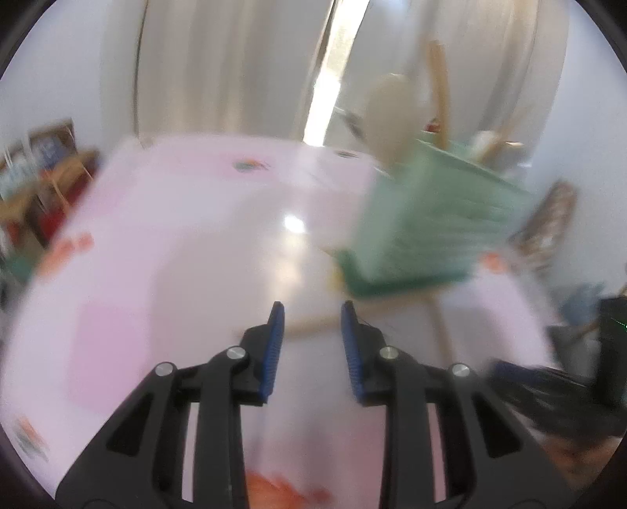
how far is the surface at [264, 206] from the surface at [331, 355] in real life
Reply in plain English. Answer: Straight-line distance, the surface at [331, 355] to the surface at [264, 206]: 195 mm.
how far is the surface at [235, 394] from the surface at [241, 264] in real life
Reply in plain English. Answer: Straight-line distance, the surface at [241, 264] to the surface at [235, 394]: 169 mm.
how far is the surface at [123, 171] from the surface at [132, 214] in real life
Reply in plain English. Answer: Straight-line distance, the surface at [132, 214] to the surface at [123, 171]: 139 mm.
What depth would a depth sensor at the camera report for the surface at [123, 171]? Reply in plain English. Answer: The camera sees the surface at [123, 171] at a depth of 285 mm.
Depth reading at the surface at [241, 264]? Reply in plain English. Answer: The image puts the surface at [241, 264] at a depth of 221 mm.
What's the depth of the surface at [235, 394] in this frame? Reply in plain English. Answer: The depth of the surface at [235, 394] is 62 mm.
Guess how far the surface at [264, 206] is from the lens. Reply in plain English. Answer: From the lens, the surface at [264, 206] is about 293 mm away.
